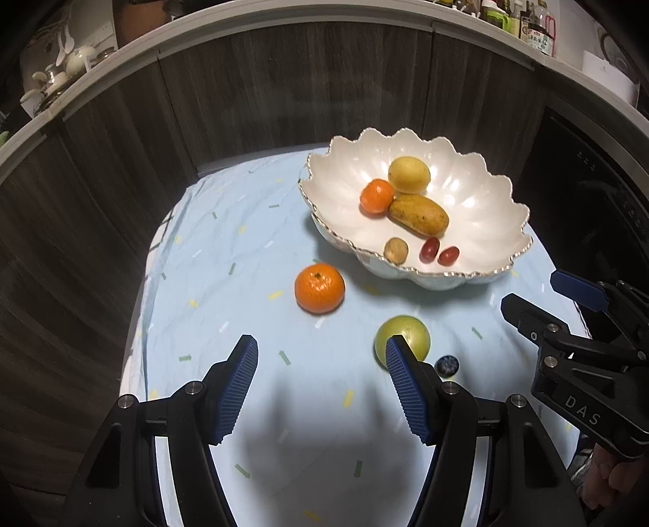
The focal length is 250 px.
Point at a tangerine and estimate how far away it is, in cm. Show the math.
Position in the image: (319, 284)
Edge pixels: (294, 295), (343, 282)
Apparent span = √((343 − 294)² + (295 − 282)²) = 51 px
True span ≈ 4.7 cm
Distance = focal length × true span ÷ apparent span = 250 × 4.7 ÷ 51 = 23.0 cm
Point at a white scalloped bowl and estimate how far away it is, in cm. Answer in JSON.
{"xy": [487, 223], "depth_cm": 28.0}
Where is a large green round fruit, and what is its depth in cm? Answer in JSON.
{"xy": [413, 330], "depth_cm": 18.5}
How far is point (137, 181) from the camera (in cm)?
52.1
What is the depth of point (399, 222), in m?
0.300
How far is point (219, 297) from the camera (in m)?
0.254
